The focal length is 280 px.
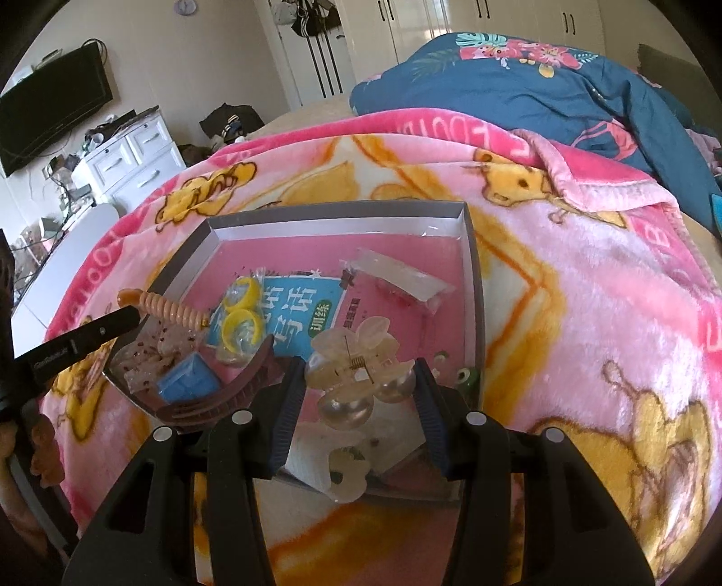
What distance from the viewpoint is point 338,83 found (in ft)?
7.890

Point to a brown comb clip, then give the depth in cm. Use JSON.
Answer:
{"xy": [226, 399], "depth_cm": 15.6}

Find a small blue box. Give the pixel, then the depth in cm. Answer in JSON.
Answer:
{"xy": [187, 383], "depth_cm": 16.0}

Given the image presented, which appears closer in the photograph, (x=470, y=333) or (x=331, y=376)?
(x=331, y=376)

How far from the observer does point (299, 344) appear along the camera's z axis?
0.197 m

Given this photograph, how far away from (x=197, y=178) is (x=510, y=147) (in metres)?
0.587

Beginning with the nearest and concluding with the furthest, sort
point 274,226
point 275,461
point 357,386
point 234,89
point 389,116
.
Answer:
1. point 275,461
2. point 357,386
3. point 274,226
4. point 389,116
5. point 234,89

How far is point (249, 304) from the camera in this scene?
216mm

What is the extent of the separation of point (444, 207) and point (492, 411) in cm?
17.2

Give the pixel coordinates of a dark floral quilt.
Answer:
[542, 81]

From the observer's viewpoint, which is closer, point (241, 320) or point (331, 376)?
point (331, 376)

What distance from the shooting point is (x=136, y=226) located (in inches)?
15.94

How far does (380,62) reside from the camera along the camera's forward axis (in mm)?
1730

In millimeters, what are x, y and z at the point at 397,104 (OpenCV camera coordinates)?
(70, -348, 412)

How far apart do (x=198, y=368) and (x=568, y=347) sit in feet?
0.847

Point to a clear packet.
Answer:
(402, 277)

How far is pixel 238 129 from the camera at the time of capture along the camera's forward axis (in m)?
1.626

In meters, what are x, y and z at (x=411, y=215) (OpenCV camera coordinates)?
(0.049, -0.074, 0.244)

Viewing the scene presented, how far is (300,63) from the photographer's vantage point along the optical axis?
7.353 feet

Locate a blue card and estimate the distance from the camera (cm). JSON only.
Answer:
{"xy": [298, 311], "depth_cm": 21.7}

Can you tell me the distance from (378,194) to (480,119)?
0.674 ft

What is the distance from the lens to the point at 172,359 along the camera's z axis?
0.178 meters
